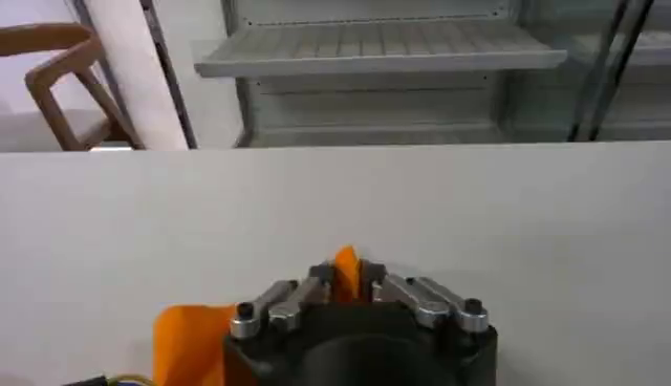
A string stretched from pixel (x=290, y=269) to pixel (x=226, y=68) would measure 77.1 centimetres.
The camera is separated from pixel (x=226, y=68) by 85.9 centimetres.
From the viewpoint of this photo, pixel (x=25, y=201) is 30.9 centimetres away.
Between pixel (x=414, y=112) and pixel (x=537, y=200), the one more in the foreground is pixel (x=537, y=200).
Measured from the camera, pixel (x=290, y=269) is 23.0 centimetres away.
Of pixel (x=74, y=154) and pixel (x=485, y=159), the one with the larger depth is pixel (x=74, y=154).
